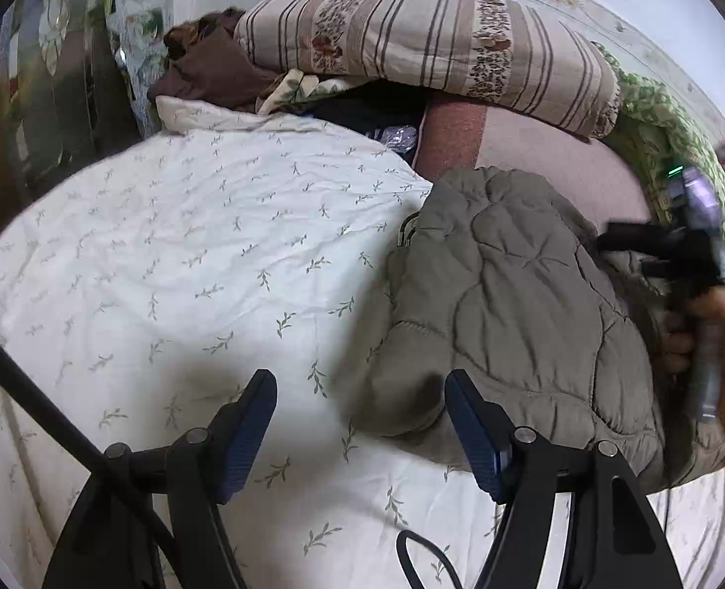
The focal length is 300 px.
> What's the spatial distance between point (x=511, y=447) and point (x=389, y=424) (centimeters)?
Somewhere around 8.3 centimeters.
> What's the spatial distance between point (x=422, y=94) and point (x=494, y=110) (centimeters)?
Somewhere around 14.8 centimeters.
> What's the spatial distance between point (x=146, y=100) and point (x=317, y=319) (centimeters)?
Somewhere around 82.6 centimeters.
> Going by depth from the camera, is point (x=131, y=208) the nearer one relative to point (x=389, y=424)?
Nope.
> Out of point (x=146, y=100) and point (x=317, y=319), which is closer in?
Point (x=317, y=319) is nearer.
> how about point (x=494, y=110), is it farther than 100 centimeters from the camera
Nope.
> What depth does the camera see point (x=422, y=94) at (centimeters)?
Point (x=422, y=94) sits about 50.1 centimeters away.
